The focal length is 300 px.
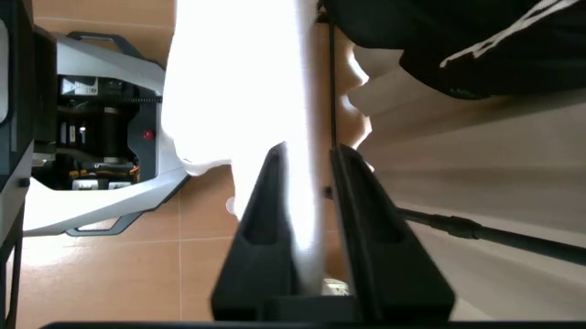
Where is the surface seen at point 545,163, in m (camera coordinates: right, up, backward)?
(0.463, 0.005, -0.530)

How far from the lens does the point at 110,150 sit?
0.885 meters

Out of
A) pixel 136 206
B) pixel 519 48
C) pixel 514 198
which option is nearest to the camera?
pixel 519 48

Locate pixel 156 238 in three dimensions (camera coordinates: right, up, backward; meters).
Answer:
(-0.515, -0.277, -1.104)

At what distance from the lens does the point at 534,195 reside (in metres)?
0.549

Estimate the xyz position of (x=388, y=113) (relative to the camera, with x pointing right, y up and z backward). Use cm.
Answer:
(35.5, 19.2, -108.1)

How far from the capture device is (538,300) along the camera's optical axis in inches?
21.16

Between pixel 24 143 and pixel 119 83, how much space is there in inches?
24.48

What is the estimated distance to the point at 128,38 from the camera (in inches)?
42.34

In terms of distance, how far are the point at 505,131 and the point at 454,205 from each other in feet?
0.731

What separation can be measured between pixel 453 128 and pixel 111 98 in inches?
38.50

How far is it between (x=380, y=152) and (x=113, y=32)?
109.3 centimetres

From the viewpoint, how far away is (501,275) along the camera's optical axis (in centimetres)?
61.5

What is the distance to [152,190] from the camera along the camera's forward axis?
849mm

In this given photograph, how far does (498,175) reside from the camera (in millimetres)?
626

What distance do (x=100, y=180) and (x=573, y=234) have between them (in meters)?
1.123

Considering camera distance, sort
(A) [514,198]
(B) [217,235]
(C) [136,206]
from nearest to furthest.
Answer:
(A) [514,198] → (C) [136,206] → (B) [217,235]

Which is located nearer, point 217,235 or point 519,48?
point 519,48

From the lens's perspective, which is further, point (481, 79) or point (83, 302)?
point (83, 302)

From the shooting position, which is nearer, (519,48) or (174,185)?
(519,48)

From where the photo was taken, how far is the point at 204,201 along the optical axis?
114.3 cm

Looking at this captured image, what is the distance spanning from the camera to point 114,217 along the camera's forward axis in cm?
81.6

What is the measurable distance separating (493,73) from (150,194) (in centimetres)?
86.0
